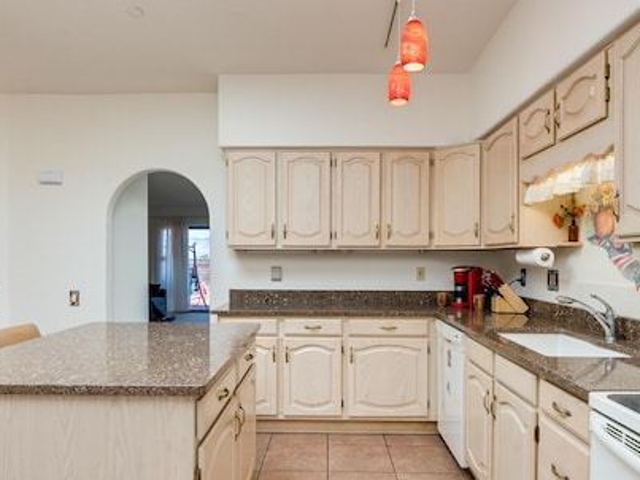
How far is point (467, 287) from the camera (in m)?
3.287
